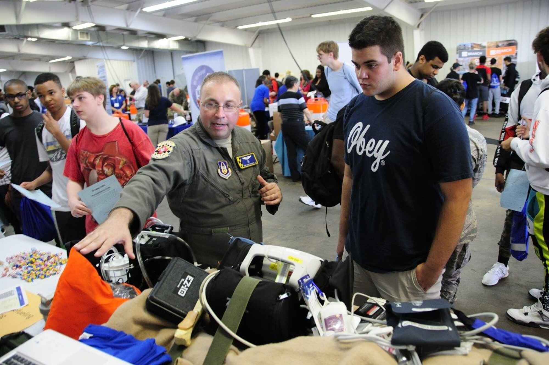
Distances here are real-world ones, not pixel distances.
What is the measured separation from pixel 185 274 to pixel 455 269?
4.35ft

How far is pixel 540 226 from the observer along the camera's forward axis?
6.66 feet

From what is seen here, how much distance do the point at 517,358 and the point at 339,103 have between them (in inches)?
145

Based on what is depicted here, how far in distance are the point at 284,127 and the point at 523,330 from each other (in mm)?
3784

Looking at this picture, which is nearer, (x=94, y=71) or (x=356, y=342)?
(x=356, y=342)

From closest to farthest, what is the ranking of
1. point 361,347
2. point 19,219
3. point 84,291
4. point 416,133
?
point 361,347 < point 84,291 < point 416,133 < point 19,219

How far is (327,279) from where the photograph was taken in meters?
1.02

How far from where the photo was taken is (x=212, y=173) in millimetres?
1528

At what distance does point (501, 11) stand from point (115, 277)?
1347 centimetres

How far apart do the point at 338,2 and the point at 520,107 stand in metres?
10.4

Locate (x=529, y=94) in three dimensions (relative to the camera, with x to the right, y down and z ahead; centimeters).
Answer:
(151, -52, 228)

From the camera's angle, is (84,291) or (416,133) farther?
(416,133)

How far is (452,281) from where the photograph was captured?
1791 millimetres

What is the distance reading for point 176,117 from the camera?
8.11 meters

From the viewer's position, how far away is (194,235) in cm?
158

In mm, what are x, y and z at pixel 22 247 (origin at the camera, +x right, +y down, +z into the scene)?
(-1395, 359, 2125)

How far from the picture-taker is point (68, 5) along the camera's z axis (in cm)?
979

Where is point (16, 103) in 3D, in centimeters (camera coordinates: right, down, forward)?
(-194, -59, 288)

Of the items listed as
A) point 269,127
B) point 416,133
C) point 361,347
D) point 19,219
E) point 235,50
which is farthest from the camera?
point 235,50

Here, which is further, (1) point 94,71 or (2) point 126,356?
(1) point 94,71

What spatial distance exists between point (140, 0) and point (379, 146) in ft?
37.6

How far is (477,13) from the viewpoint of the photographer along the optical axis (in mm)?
11664

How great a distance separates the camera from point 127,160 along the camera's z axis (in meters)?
2.07
